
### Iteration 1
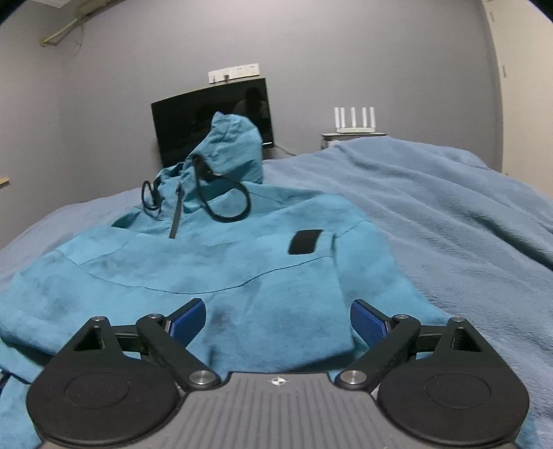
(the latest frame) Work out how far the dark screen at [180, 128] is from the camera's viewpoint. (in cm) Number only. 148

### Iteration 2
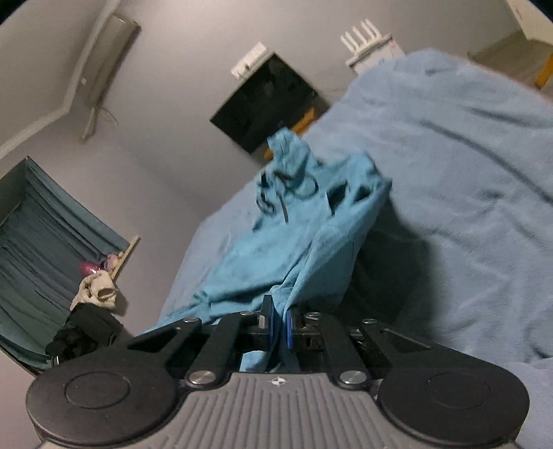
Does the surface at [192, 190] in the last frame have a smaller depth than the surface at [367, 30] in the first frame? No.
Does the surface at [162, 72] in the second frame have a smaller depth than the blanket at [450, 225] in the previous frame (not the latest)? No.
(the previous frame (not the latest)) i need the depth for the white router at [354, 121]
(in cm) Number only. 160
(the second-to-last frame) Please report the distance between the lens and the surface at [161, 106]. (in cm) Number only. 139
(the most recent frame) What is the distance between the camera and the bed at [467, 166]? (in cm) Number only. 38
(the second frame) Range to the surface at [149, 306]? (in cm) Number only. 210
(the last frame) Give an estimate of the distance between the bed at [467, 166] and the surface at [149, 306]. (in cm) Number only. 245
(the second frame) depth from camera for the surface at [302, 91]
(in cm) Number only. 171
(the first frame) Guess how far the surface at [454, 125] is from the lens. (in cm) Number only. 156
